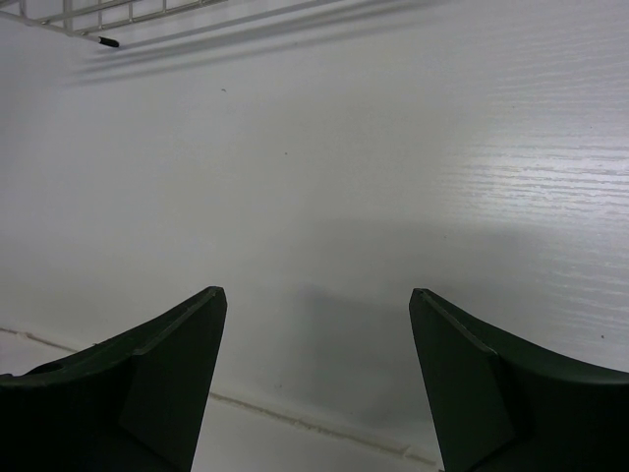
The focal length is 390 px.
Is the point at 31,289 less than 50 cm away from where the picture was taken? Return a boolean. True
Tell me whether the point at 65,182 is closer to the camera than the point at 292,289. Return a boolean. False
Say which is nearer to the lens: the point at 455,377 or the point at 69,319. The point at 455,377
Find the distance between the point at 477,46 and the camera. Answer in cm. 18.7 cm
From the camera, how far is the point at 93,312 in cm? 31.5 cm
